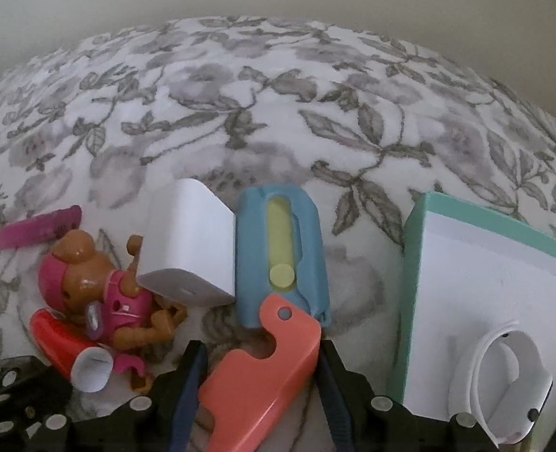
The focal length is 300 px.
- The tube seen at x=67, y=350 or the spot at x=48, y=119, which one's closer?
- the tube seen at x=67, y=350
- Please report the distance between the lens and the lighter seen at x=38, y=226. Report lengths in mm.
- about 145 millimeters
- What's the distance to the dog seen at x=103, y=290 from the camera position in mm?
- about 109 millimeters
- State how much farther from the camera the spot at x=332, y=51 is than the spot at x=195, y=323. Report lengths in mm.
- about 138 millimeters
- Please tell me whether the spot at x=269, y=391 or the spot at x=408, y=222 is farther from the camera.
- the spot at x=408, y=222
